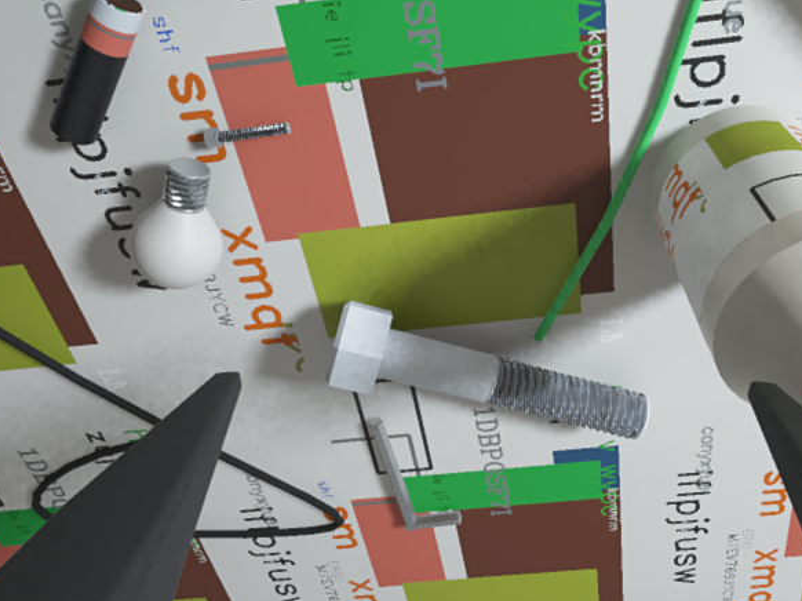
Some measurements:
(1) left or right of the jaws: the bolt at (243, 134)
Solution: left
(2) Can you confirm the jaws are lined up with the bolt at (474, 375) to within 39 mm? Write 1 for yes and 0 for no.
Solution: 0
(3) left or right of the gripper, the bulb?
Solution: left
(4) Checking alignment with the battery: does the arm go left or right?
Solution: left
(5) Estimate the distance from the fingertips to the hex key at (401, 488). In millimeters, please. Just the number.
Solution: 208
